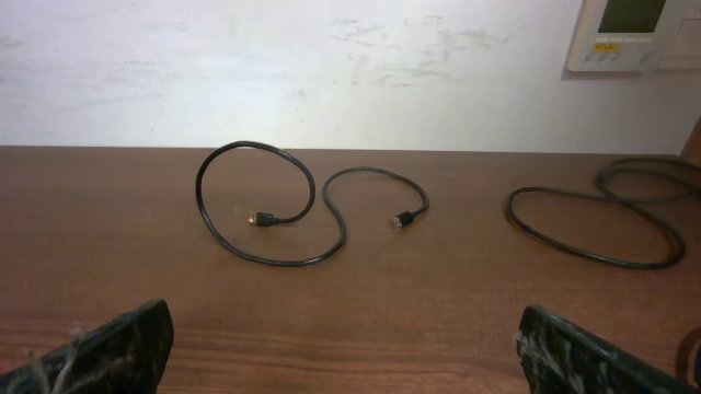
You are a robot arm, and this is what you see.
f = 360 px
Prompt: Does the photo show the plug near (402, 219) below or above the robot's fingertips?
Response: Above.

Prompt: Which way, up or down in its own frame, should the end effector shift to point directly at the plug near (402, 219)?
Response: down

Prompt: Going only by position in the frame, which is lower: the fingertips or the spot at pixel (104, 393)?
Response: The spot at pixel (104, 393).

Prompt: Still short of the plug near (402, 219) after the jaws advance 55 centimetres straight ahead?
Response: No.

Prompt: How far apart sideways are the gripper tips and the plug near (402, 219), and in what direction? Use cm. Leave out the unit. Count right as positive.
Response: +6

